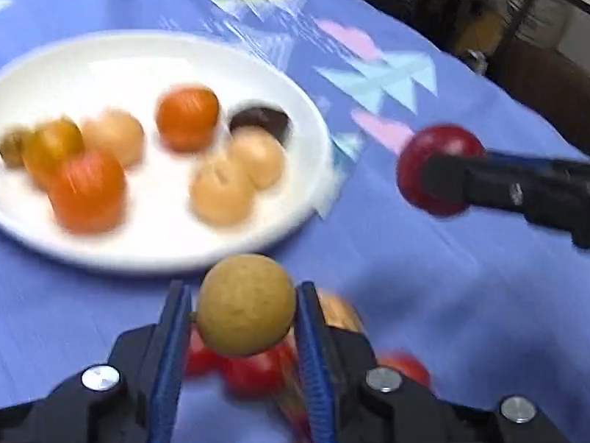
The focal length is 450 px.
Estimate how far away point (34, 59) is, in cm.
33.4
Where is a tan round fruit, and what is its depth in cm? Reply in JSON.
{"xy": [246, 293], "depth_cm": 10.9}
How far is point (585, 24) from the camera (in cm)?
119.2
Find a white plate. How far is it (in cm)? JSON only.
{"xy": [78, 77], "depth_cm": 35.3}
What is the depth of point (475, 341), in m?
0.236
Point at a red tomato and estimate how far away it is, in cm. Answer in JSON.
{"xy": [438, 140], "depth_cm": 16.4}
